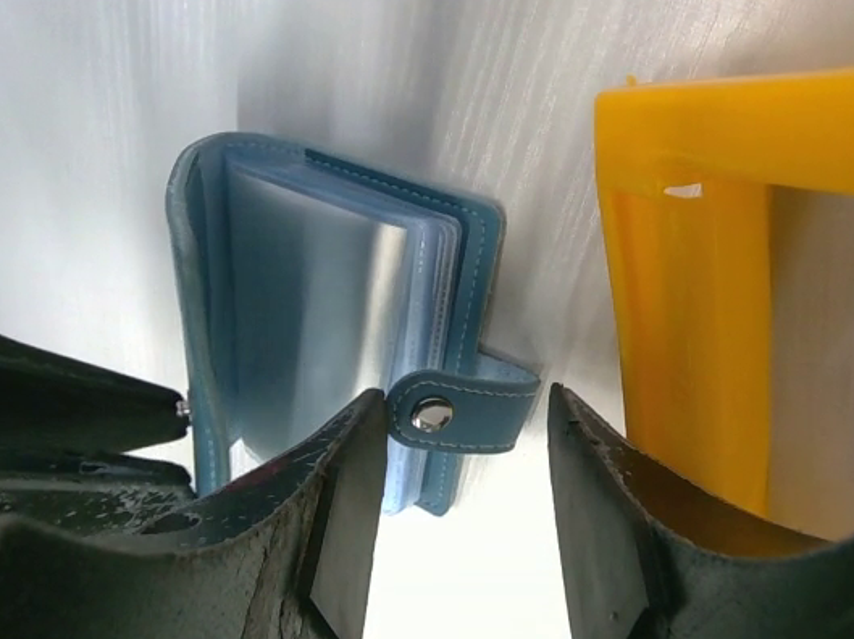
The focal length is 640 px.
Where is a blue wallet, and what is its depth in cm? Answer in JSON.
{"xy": [334, 278], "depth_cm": 15.3}
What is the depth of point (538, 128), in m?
0.139
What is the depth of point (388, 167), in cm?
16.1
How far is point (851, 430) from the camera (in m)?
0.134
